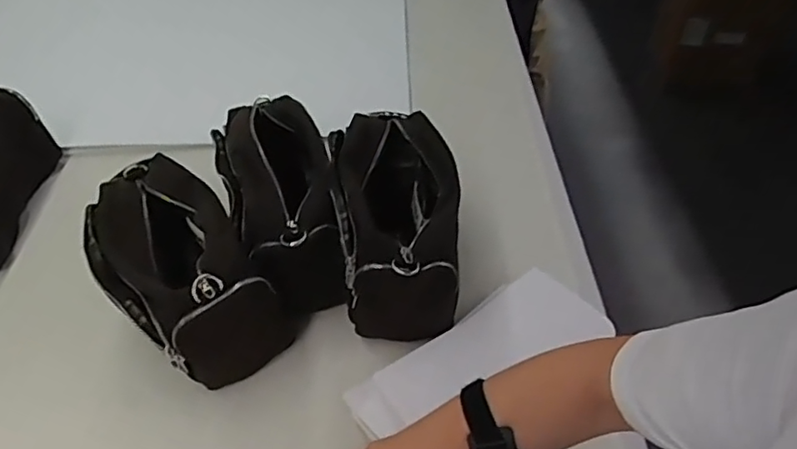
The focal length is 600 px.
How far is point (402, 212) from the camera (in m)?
0.623
